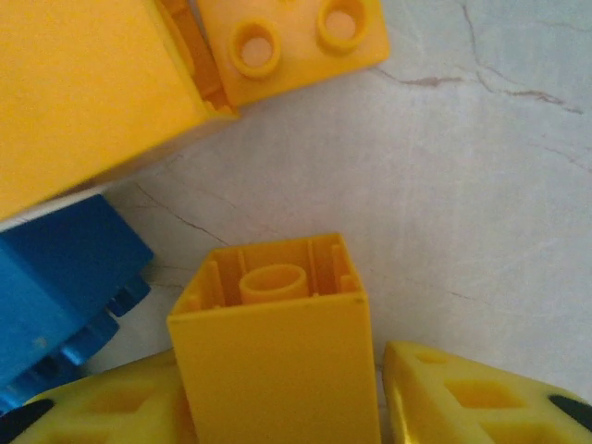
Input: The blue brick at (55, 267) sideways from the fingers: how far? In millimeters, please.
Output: 41 mm left.
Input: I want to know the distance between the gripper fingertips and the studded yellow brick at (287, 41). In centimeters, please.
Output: About 7.3 cm.
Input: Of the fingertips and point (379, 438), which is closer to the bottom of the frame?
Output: Point (379, 438).
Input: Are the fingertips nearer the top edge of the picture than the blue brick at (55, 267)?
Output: No.
